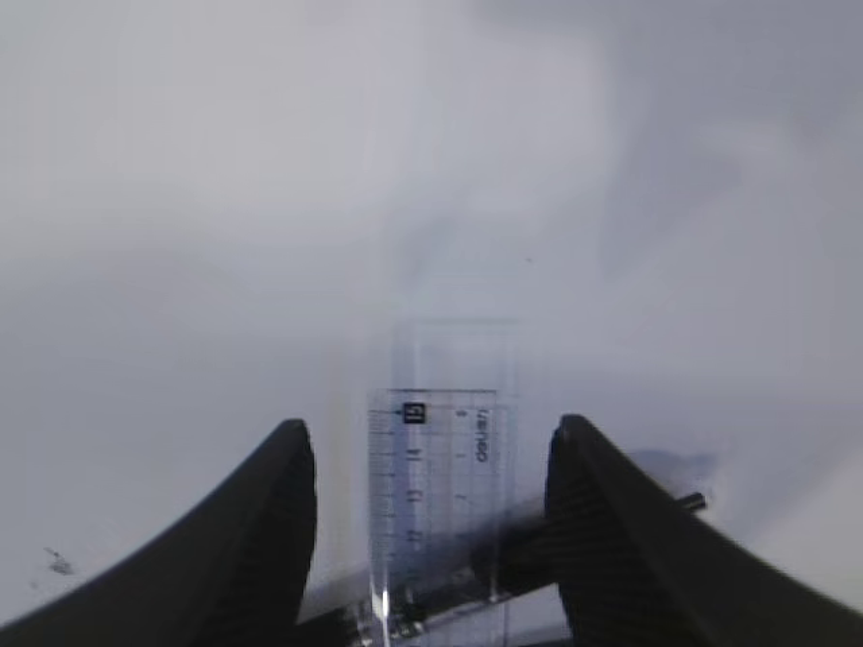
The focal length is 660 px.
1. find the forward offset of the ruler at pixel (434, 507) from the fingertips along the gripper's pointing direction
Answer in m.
0.028 metres.
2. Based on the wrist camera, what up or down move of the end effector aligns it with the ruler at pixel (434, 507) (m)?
Down 0.042 metres.
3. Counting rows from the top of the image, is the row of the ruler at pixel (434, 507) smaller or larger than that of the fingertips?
Larger.
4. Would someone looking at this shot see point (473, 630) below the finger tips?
Yes.
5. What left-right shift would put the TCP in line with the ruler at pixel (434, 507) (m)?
Right 0.002 metres.
